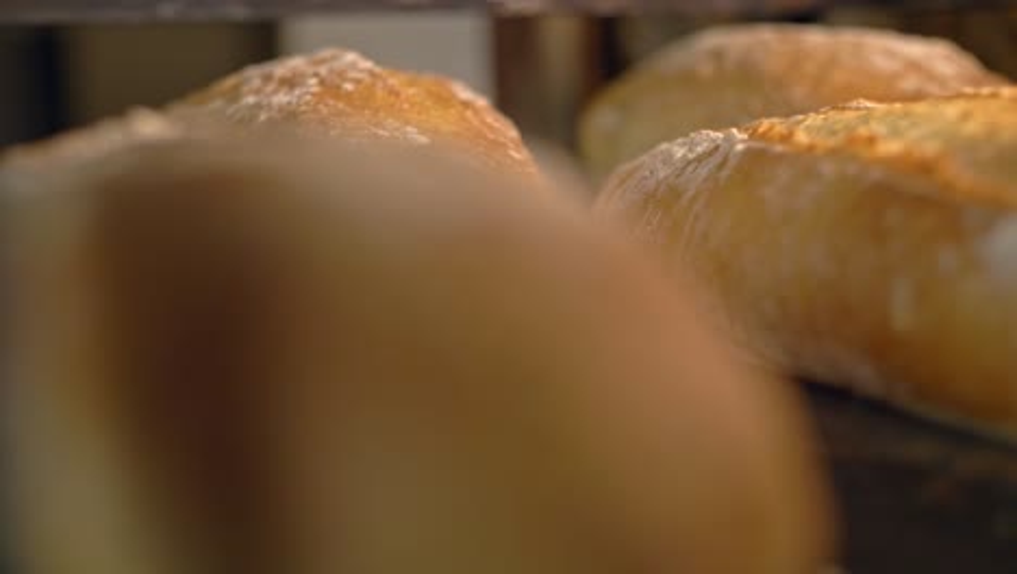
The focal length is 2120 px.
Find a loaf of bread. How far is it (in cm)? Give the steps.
Pixel: (766, 81)
Edge pixels: (583, 116), (1000, 77)
Size in the image = √((1000 - 583)² + (116 - 77)²) = 419 px
Physical size ≈ 19.0 cm
Depth = focal length · physical size / size in the image = 2120 · 19.0 / 419 = 96.1 cm
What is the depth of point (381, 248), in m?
0.500
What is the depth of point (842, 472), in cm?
53.5
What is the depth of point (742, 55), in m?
0.976
